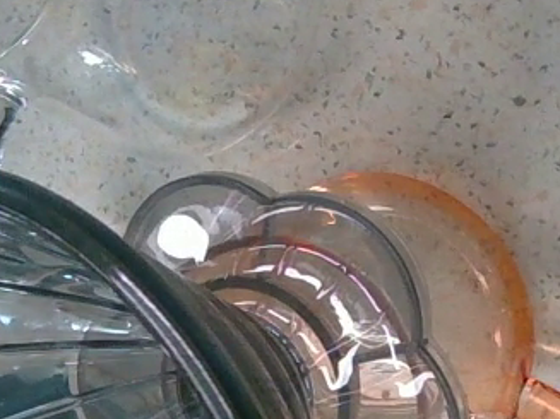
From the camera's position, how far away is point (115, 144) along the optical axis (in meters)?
0.285

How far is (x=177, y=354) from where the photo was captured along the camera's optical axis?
0.070 meters

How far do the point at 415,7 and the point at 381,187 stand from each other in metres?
0.062

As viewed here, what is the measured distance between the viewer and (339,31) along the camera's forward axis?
9.37 inches

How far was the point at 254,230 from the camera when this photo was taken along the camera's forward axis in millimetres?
157

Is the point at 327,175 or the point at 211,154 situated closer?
the point at 327,175

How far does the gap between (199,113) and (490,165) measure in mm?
114

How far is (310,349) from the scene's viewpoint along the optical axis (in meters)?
0.151

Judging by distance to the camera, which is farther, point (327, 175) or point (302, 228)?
point (327, 175)

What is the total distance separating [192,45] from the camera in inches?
10.47

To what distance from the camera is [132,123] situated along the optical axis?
281mm

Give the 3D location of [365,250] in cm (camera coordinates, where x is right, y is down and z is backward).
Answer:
(2.0, 0.9, -15.4)

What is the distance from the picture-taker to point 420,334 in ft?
0.498

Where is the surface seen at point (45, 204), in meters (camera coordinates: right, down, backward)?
(-0.028, -0.001, -0.081)

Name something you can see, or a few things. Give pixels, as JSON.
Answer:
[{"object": "orange server", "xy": [430, 293]}]

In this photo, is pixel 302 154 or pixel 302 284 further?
pixel 302 154

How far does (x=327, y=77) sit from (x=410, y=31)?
0.109 ft
